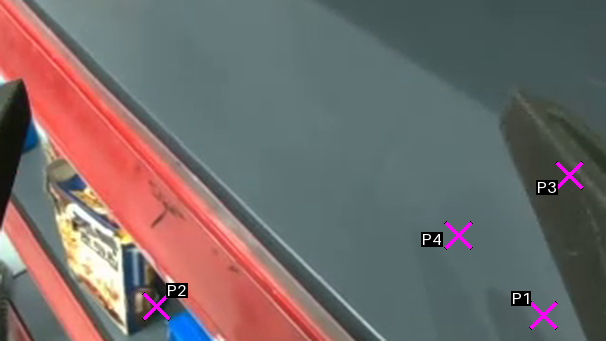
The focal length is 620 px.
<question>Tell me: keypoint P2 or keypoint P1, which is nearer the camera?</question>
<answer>I'd say keypoint P1.</answer>
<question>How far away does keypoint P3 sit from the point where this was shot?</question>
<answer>Somewhere near 10.5 centimetres.</answer>
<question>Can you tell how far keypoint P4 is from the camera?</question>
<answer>Its depth is about 23.2 centimetres.</answer>
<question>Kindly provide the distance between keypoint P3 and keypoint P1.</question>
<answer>About 12.3 centimetres, straight-line.</answer>
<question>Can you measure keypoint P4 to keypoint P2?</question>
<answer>The distance is about 40.8 centimetres.</answer>
